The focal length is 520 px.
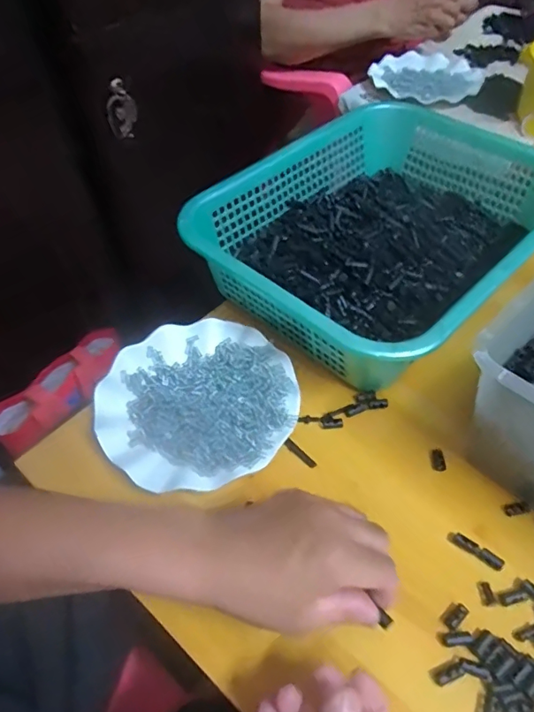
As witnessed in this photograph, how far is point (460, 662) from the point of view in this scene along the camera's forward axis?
1.158ft

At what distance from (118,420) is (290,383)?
6.33 inches

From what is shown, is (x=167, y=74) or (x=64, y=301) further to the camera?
(x=64, y=301)

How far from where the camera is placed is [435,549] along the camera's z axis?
406 millimetres

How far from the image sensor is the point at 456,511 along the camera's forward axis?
0.427 meters

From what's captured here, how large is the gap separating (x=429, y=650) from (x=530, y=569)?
0.334 ft

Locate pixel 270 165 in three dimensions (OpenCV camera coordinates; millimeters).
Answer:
(5, -220, 597)

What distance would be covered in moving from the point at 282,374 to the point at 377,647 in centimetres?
23.6

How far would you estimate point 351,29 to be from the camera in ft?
3.027

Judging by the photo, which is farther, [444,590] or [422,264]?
[422,264]

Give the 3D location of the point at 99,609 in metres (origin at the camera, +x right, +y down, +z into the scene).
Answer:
(-0.158, 0.240, 0.487)

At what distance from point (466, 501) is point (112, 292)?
72.6 cm

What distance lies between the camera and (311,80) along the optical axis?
0.925 meters

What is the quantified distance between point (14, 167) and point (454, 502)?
0.659m

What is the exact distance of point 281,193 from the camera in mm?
622

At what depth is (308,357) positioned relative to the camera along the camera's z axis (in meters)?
0.521

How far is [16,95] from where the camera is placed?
24.61 inches

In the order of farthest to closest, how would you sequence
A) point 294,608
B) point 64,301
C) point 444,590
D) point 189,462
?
point 64,301
point 189,462
point 444,590
point 294,608

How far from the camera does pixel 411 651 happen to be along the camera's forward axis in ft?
1.188

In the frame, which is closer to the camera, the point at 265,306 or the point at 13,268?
the point at 265,306

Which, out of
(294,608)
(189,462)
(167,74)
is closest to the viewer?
(294,608)

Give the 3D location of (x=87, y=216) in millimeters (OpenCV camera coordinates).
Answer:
(-287, -222, 824)

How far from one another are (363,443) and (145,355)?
22.8cm
